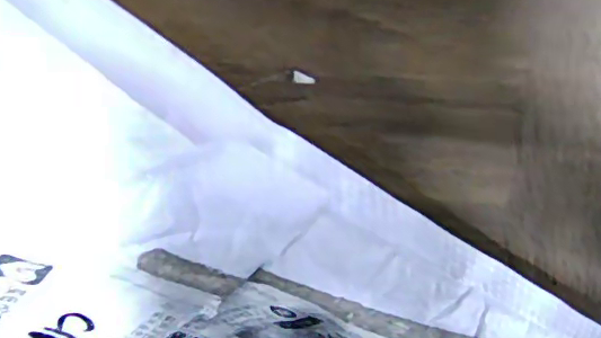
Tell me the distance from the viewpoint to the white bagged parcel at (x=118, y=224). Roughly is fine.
5 inches.
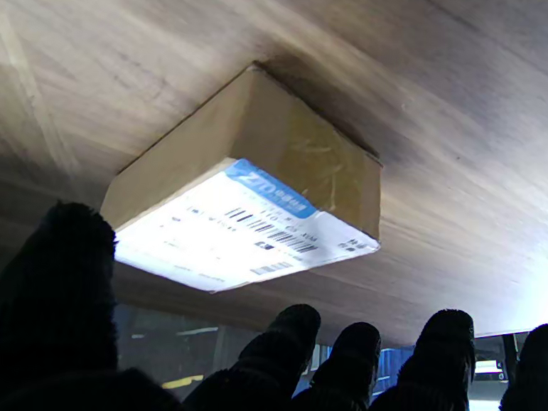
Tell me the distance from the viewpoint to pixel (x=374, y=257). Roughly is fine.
11 inches.
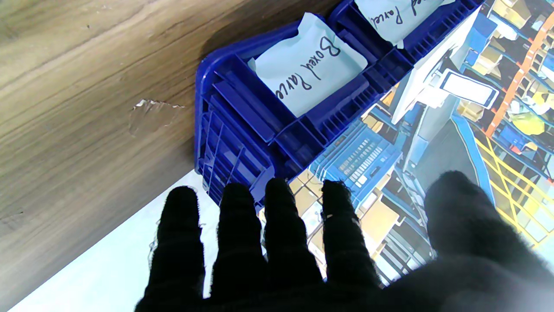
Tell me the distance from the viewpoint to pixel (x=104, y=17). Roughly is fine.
5 inches.
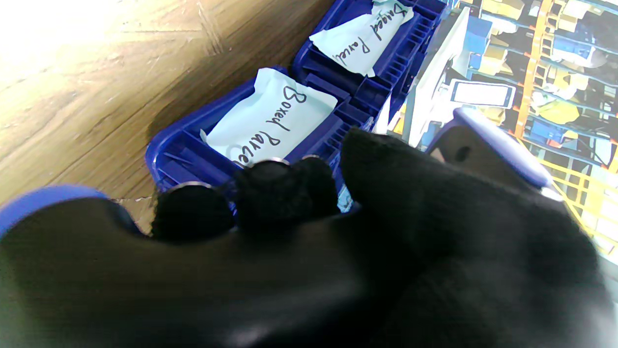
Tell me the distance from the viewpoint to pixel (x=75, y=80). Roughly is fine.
7 inches.
